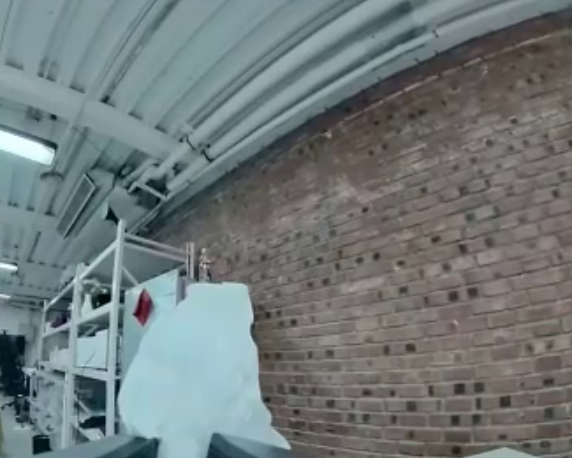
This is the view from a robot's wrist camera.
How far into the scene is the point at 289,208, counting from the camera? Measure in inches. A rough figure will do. Approx. 62 in
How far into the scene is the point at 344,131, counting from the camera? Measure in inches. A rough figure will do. Approx. 61 in
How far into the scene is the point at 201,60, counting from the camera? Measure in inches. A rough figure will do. Approx. 62 in
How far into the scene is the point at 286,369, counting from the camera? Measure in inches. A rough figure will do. Approx. 49 in
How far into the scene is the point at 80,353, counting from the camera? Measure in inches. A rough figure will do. Approx. 56 in
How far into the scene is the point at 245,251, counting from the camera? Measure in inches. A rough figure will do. Approx. 65 in
